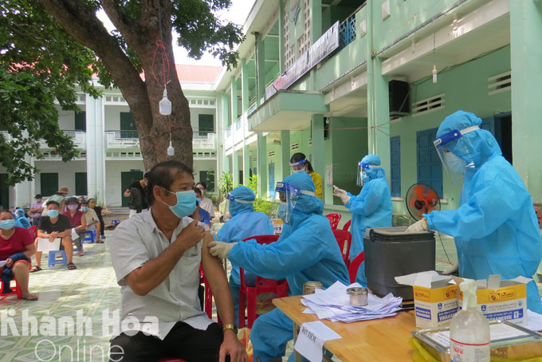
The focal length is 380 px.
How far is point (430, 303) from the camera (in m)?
1.32
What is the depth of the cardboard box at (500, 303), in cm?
128.0
